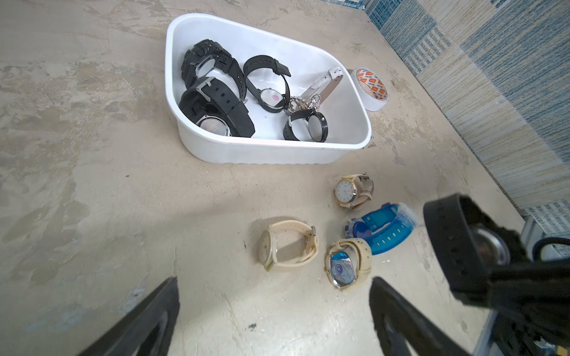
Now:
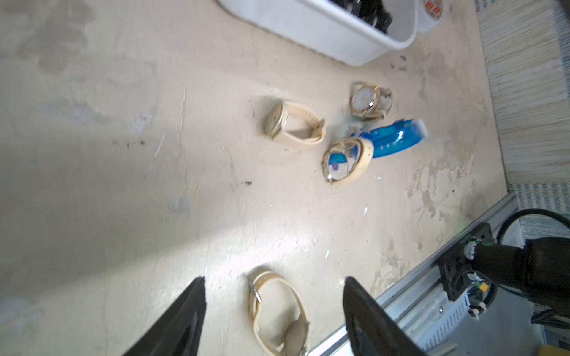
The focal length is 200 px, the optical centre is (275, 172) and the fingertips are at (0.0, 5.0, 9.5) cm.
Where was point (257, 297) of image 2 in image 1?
out of view
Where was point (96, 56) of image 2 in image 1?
[88, 249]
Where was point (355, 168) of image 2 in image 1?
[359, 274]
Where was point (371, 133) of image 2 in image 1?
[364, 220]
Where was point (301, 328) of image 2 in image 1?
out of view
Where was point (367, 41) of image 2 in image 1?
[332, 151]
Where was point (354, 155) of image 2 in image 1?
[354, 256]
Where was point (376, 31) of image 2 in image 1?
[336, 145]
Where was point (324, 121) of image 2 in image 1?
[315, 228]
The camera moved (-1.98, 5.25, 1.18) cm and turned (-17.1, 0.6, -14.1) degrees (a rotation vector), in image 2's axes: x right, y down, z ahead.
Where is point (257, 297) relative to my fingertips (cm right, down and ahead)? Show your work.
Match in image 1: out of view, so can't triangulate
Estimated depth ~ 17.4 cm
Right of the camera ~ -1.6 cm
Down from the camera ~ 10.2 cm
Offset = (right, down, depth) - fingertips = (-1.6, 10.2, 17.4) - (0.0, 5.0, 9.5) = (-1.6, 5.2, 7.9) cm
Between the fingers? no
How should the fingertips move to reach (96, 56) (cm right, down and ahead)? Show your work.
Match in image 1: (88, 249)
Lens distortion: small, but non-square pixels can throw off triangulation
Estimated depth ~ 14.9 cm
Right of the camera ~ -13.4 cm
Down from the camera ~ -8.1 cm
Offset = (right, down, depth) - fingertips = (-13.4, -8.1, 14.9) - (0.0, 5.0, 9.5) = (-13.4, -13.1, 5.4) cm
Between the fingers? no
